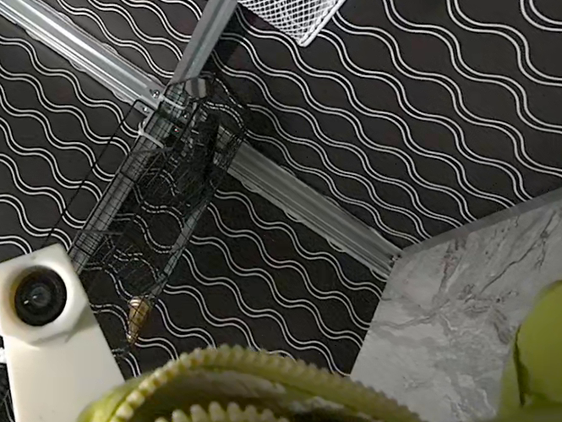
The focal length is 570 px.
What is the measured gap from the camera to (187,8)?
0.71 meters

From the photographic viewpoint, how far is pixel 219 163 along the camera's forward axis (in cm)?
80.8

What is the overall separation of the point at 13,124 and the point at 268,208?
0.41m

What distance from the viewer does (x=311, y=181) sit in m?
0.90

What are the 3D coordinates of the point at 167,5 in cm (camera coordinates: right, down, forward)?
(-14.8, -24.7, 72.0)

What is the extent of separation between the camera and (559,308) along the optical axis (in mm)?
455

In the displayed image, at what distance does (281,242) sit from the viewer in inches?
35.36

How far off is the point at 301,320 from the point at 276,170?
214 millimetres

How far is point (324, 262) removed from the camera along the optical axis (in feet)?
3.02

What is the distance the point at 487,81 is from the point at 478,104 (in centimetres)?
3.1

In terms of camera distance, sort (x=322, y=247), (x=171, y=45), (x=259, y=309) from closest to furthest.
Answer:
(x=171, y=45) < (x=259, y=309) < (x=322, y=247)

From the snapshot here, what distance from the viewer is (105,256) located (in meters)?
0.76

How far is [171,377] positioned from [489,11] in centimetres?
55.2

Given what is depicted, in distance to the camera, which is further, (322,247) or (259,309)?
(322,247)

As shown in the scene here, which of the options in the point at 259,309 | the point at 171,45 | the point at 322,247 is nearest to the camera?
the point at 171,45

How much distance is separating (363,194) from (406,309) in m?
0.17

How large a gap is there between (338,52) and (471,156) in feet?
0.62

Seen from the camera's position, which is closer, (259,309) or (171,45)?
(171,45)

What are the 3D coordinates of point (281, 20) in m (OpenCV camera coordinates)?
(-0.005, -0.143, 0.477)

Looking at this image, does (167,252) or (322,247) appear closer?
(167,252)

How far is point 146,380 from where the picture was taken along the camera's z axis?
116 mm

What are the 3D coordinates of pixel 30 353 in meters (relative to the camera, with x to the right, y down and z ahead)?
(-0.092, 0.049, 0.193)

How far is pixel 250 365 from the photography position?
123mm
